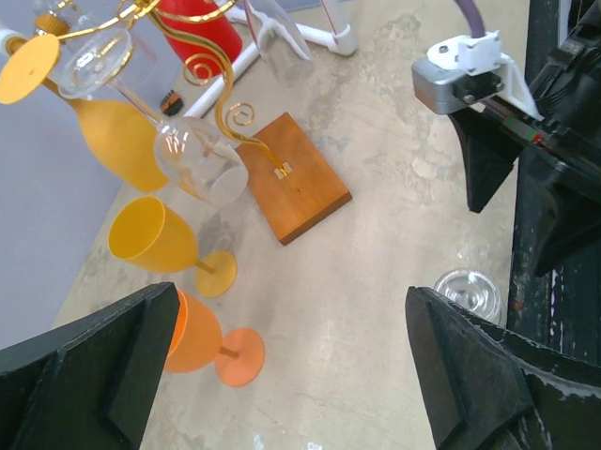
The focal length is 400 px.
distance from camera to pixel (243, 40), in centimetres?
86.5 centimetres.
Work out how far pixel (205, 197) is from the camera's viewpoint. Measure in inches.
16.1 inches.
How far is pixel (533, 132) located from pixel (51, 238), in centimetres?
73.4 centimetres.
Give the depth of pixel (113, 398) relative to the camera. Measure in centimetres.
10.1 centimetres.
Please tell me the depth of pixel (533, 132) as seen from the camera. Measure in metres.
0.245 metres.
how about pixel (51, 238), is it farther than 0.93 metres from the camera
No.
